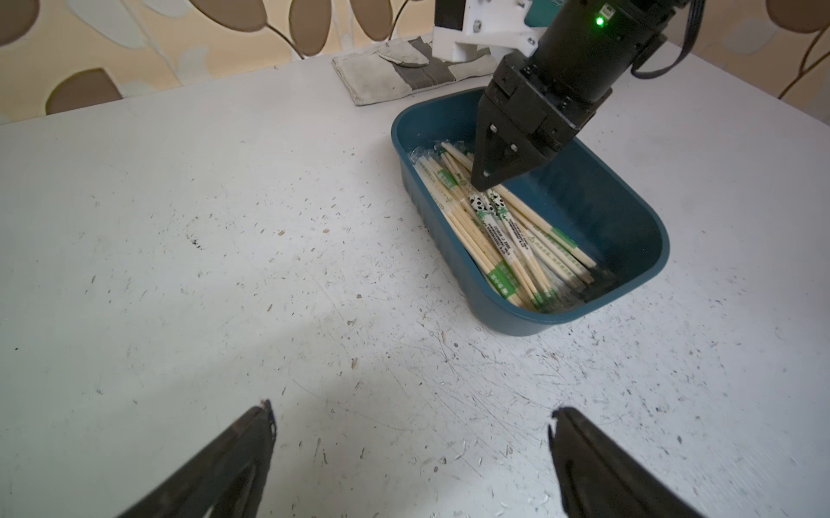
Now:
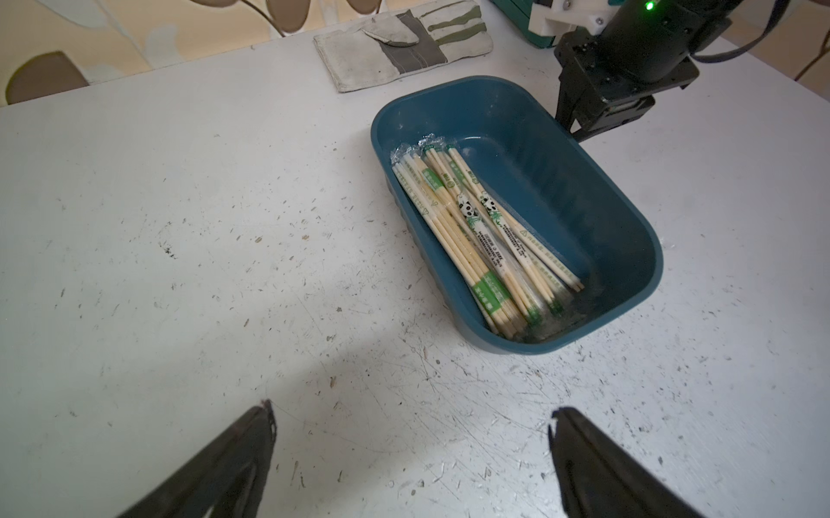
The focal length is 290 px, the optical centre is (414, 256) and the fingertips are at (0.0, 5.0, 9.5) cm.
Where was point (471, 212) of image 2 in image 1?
[482, 207]
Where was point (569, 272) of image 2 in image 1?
[578, 263]
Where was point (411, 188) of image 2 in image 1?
[427, 186]
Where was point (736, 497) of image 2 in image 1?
[758, 475]
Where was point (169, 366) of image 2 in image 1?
[194, 348]
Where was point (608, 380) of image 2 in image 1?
[623, 363]
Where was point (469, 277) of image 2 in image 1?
[483, 265]
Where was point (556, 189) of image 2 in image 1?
[563, 189]
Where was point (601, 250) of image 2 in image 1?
[607, 240]
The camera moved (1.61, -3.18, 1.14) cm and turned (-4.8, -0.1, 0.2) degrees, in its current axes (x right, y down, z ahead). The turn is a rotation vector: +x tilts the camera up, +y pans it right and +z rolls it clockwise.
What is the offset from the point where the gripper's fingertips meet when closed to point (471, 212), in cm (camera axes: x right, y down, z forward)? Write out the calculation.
In image 1: (482, 207)
Lens distortion: small
With the camera's turn undone = (482, 207) rotated by (4.8, 0.1, -0.2) degrees = (484, 181)
Parallax in y = 181 - 212 = -31 px
Pixels from centre = 181 - 256 = -75 px
Depth = (focal length * move down - pixels from centre * move ahead) / parallax = (290 * (-3.18) - (-75) * 1.14) / (-31) = (-922.2 - (-85.5)) / (-31) = -836.7 / (-31) = 27.0 cm
Right of the camera: about 5.4 cm
Down from the camera: about -3.8 cm
From the fingertips = (right, down, depth) - fingertips = (5.4, -3.8, 27.0) - (0.0, 5.0, 9.5) = (5.4, -8.8, 17.5) cm
Would the fingertips close on that exact spot? no
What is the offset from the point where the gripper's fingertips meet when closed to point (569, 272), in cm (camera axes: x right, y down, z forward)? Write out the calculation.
In image 1: (578, 263)
Lens distortion: small
With the camera's turn undone = (578, 263) rotated by (4.8, 0.1, -0.2) degrees = (579, 238)
Parallax in y = 238 - 272 = -34 px
Pixels from centre = 238 - 256 = -18 px
Depth = (focal length * move down - pixels from centre * move ahead) / parallax = (290 * (-3.18) - (-18) * 1.14) / (-34) = (-922.2 - (-20.52)) / (-34) = -901.68 / (-34) = 26.5 cm
Right of the camera: about 14.1 cm
Down from the camera: about 1.3 cm
From the fingertips = (right, down, depth) - fingertips = (14.1, 1.3, 26.5) - (0.0, 5.0, 9.5) = (14.1, -3.7, 17.0) cm
Would the fingertips close on that exact spot? no
